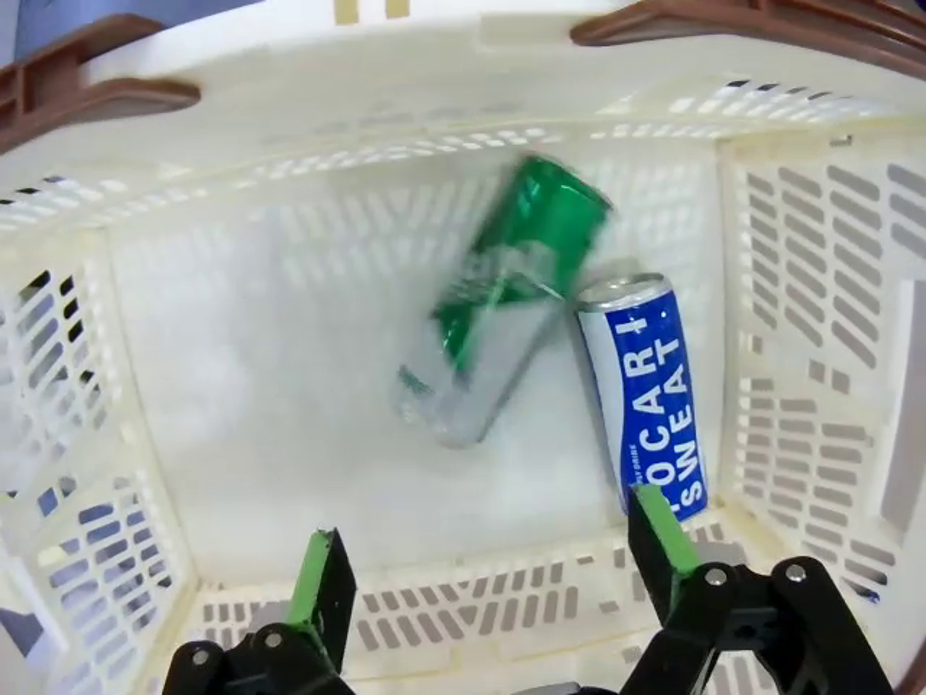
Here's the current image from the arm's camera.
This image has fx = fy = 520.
> Dragging the stowed blue can seen at [628, 314] to the right in the image: away from the centre or toward the centre?
[1] toward the centre
[2] away from the centre
[2] away from the centre
> Pulling the stowed blue can seen at [628, 314] to centre it in the picture: is the leading edge its right or left side?
[1] left
[2] right
[1] left
> Suppose the image is mirrored across its horizontal midline. Is the basket seen at [226, 264] then right or left of centre?
[1] left
[2] right
[1] left
